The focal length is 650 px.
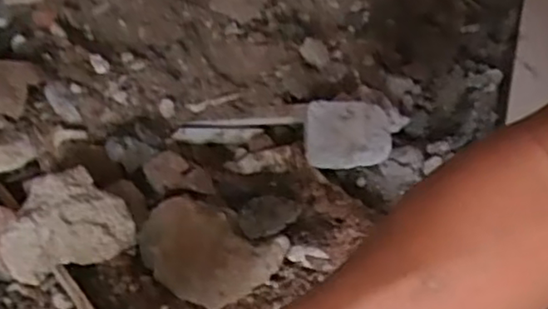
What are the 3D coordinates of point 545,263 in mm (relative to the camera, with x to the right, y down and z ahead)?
(121, 48, 287)

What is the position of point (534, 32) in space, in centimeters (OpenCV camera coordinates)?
(27.2, -12.8, 68.2)

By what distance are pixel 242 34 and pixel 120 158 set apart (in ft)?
0.687

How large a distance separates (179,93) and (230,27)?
0.109 metres

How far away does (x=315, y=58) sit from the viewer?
2.157 feet

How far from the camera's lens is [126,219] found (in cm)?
50.1

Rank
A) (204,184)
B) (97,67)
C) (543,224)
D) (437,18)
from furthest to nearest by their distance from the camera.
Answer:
1. (437,18)
2. (97,67)
3. (204,184)
4. (543,224)

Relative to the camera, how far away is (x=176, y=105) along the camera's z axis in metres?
0.613

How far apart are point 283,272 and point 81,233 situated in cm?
15.9

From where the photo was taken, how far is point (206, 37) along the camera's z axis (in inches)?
26.26

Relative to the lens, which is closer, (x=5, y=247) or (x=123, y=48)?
(x=5, y=247)

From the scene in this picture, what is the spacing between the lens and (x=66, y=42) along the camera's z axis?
620mm

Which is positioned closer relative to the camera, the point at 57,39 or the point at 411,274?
the point at 411,274

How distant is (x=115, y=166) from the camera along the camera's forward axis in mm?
555

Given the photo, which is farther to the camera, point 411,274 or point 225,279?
point 225,279

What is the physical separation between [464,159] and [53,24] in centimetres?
46.2

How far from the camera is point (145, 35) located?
2.169 ft

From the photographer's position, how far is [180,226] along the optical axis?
512 millimetres

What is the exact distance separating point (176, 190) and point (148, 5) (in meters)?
0.240

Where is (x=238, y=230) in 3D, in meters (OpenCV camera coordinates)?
(-0.028, 0.059, 0.506)

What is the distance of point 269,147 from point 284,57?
0.118 metres

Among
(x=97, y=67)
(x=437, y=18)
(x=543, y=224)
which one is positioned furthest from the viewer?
(x=437, y=18)

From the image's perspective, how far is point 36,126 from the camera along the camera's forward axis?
573 mm
